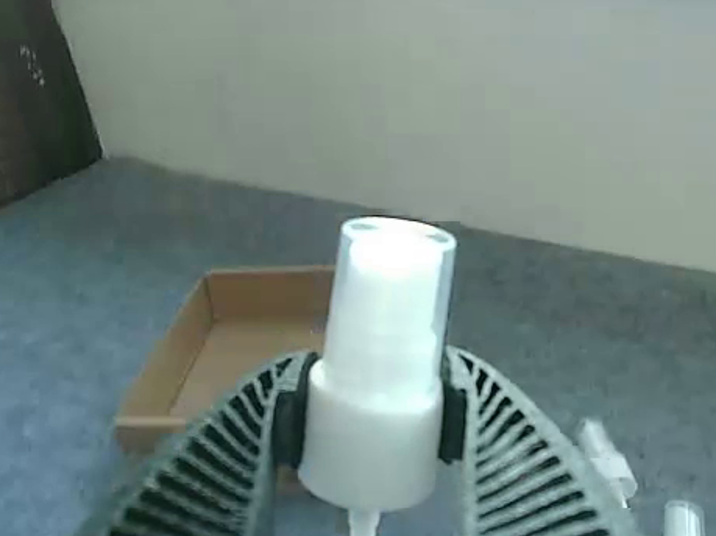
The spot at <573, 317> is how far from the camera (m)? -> 0.473
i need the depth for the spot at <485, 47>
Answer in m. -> 0.502
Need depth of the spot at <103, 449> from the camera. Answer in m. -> 0.434
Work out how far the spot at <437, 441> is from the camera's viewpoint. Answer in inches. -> 4.7
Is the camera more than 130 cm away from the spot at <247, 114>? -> no
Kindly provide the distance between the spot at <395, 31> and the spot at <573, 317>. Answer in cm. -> 25.5
